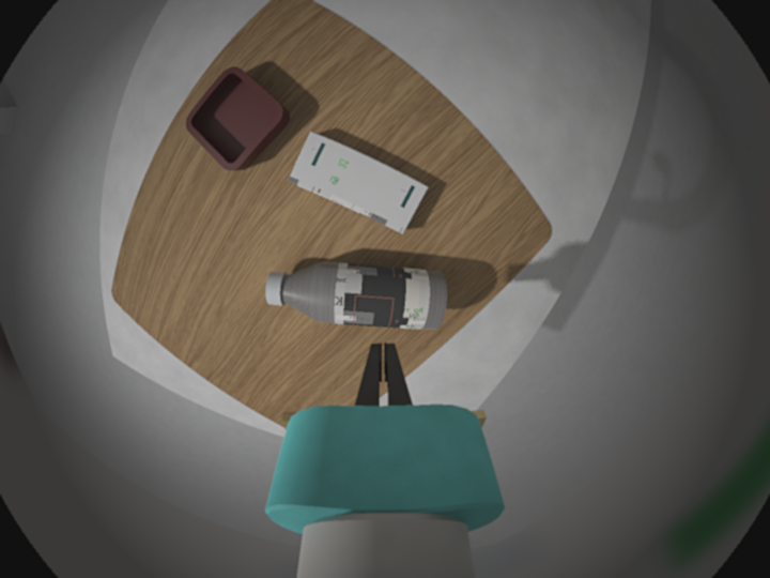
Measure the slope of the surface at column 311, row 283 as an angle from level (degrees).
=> 46
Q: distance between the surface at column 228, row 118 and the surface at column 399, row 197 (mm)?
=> 176
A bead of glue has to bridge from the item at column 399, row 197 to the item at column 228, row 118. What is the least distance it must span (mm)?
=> 27
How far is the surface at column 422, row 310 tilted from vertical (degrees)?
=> 85
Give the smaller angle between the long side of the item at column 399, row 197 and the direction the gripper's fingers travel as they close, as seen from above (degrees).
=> 27
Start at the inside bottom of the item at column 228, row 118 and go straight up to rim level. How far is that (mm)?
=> 17
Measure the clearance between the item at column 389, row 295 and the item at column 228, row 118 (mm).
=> 96
